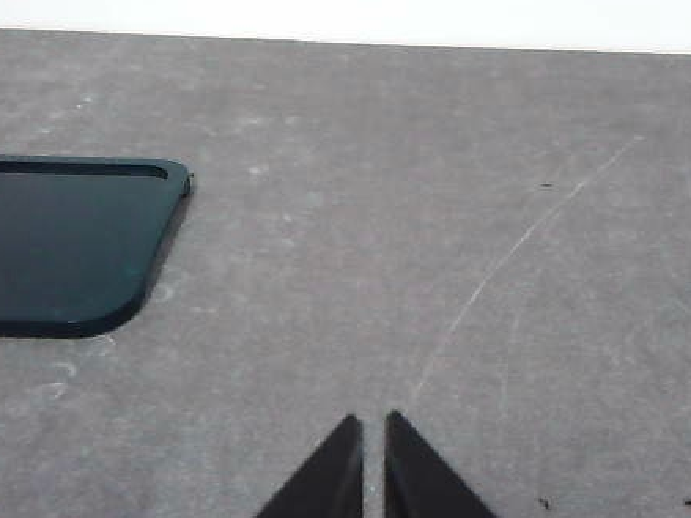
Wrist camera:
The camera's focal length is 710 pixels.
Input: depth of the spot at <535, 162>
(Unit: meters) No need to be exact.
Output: about 0.47 m
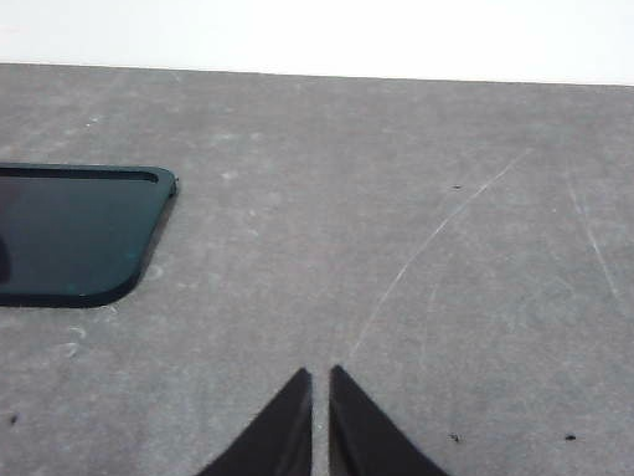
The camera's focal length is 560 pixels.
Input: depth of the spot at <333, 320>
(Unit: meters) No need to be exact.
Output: about 0.31 m
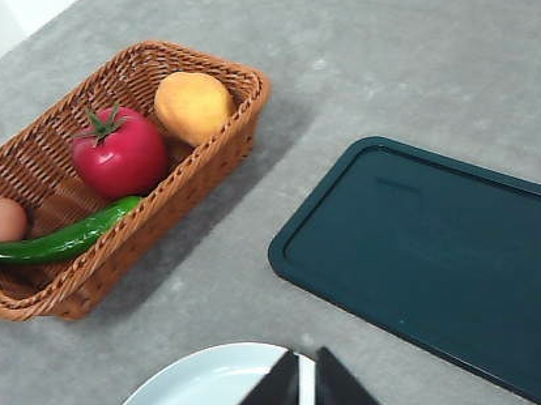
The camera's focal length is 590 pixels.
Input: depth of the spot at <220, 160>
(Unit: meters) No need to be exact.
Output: about 0.51 m
